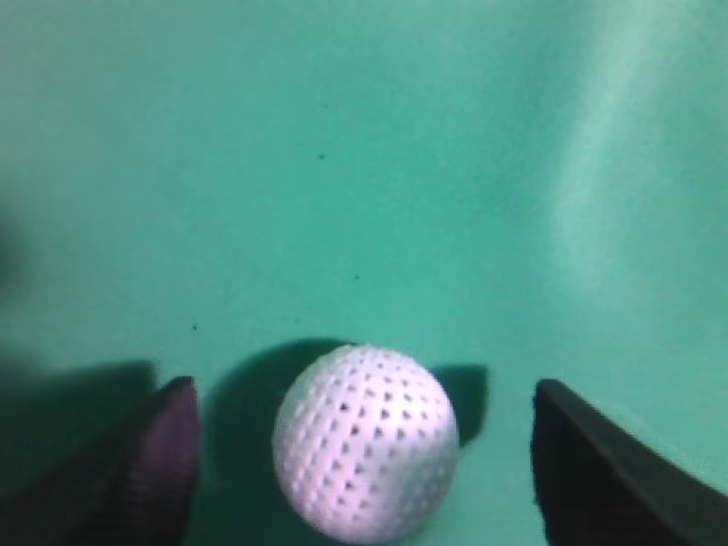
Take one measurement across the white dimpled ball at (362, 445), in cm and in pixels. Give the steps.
Actual size ≈ 3.7 cm
Endpoints: (273, 445), (457, 445)
Apparent size = 457 - 273 = 184 px
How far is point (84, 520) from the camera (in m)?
0.06
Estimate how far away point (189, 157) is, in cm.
12.4
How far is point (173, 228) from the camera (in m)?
0.13
